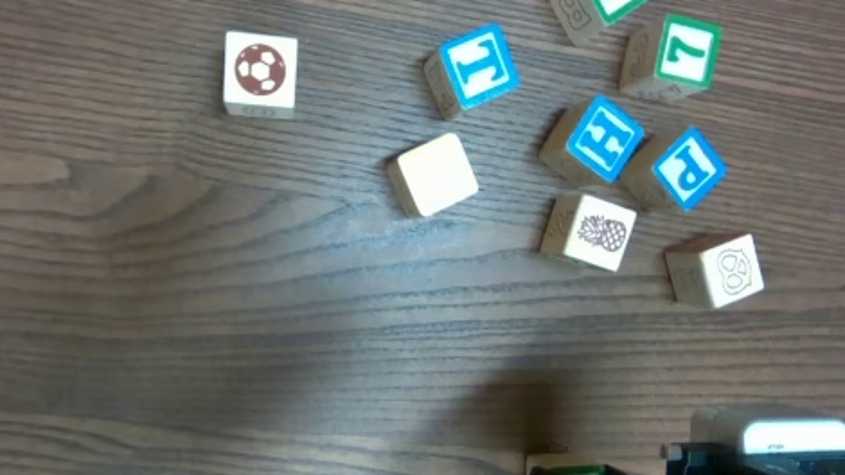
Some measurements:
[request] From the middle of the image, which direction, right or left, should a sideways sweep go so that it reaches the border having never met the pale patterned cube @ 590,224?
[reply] Left
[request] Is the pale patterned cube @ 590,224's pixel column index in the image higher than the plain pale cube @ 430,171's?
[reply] Yes
